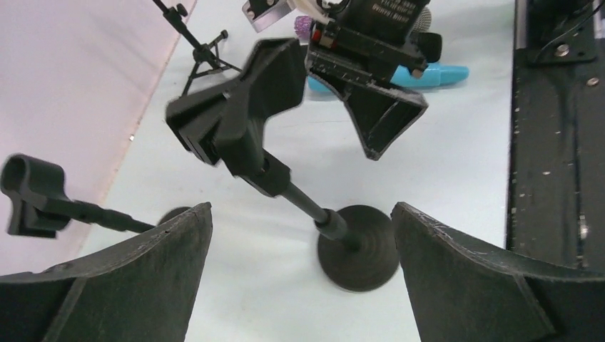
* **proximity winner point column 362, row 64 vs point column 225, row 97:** Point column 225, row 97.
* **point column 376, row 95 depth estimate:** 247 millimetres.
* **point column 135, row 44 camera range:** 698 millimetres.
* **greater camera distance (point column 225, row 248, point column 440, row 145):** Point column 225, row 248.
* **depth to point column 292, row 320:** 398 millimetres.
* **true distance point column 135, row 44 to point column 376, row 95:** 674 millimetres.
